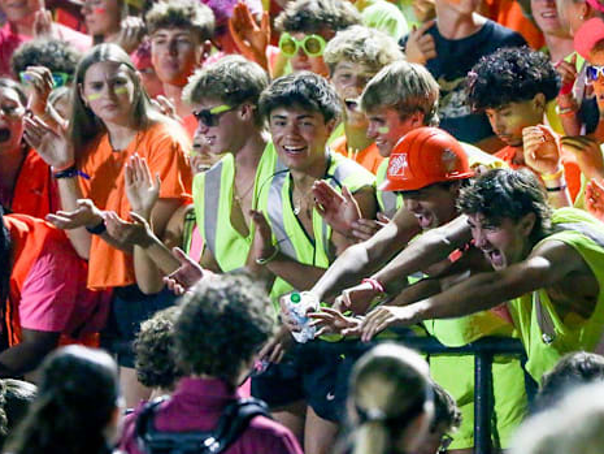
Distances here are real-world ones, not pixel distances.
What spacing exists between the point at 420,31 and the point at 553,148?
323cm

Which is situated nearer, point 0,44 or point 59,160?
point 59,160

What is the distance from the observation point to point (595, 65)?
12.9m

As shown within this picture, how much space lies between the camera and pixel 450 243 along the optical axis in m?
11.2

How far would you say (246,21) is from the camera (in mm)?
16893

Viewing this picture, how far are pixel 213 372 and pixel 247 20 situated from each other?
899cm

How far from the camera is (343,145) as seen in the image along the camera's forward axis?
14.6 m

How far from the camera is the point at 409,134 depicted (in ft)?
38.5

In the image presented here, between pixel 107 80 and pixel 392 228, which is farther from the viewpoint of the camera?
pixel 107 80

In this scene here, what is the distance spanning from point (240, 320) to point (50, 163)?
6.93 metres

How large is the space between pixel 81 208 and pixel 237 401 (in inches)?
224

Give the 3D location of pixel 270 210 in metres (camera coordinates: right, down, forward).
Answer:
(-0.13, -0.07, 13.07)

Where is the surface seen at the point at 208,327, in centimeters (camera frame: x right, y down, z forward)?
(-24, 26, 804)

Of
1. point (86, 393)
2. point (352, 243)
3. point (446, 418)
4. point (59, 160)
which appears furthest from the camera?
point (59, 160)

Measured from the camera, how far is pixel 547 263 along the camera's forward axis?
10.00 m

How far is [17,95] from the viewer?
1599 centimetres

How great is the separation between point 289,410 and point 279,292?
50cm

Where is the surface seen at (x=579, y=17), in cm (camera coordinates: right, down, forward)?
(131, -98, 1454)

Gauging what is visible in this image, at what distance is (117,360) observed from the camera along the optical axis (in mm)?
13677

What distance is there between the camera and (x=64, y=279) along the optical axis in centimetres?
1427

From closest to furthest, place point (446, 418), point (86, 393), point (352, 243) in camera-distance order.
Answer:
point (86, 393), point (446, 418), point (352, 243)

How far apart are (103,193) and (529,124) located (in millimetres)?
2838
